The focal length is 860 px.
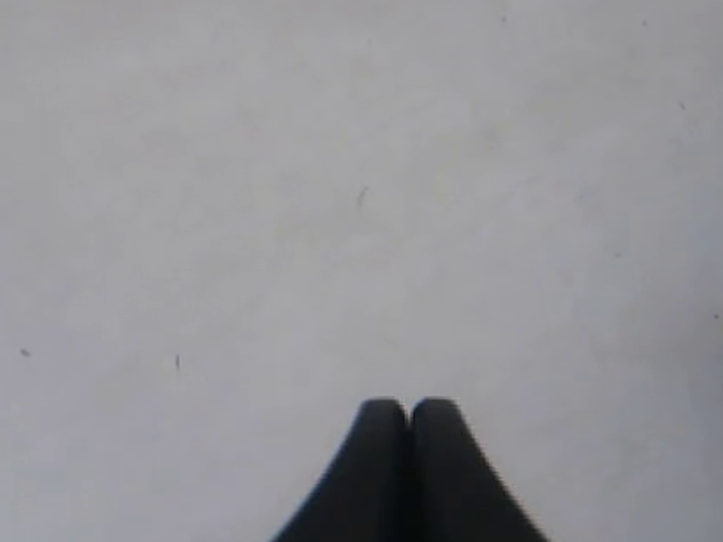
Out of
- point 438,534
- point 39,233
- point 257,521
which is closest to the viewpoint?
point 438,534

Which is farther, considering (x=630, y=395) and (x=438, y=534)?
(x=630, y=395)

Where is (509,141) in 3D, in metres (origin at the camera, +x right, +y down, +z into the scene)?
(0.054, -0.047, 0.310)

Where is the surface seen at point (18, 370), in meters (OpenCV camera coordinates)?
(-0.111, 0.032, 0.290)

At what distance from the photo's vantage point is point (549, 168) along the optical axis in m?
0.31

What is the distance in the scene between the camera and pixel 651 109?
314 mm

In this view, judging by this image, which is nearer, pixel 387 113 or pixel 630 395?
pixel 630 395

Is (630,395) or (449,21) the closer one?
(630,395)

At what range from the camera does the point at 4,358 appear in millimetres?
291

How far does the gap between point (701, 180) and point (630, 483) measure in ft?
0.36

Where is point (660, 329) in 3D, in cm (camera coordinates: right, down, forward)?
(10.3, 2.0, 29.5)

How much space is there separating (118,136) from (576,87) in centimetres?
16.6

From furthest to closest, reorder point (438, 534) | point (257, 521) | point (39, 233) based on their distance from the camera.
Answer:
1. point (39, 233)
2. point (257, 521)
3. point (438, 534)

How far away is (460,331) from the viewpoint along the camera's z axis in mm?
294

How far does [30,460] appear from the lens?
28.3 cm

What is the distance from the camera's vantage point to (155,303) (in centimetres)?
29.5

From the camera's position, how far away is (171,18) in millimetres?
319

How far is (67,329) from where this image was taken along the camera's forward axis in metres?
0.29

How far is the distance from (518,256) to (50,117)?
17.1 cm

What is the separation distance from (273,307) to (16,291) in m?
0.09

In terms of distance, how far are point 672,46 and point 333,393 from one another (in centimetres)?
18.1

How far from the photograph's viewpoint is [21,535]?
278 millimetres

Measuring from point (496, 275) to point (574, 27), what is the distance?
0.335ft
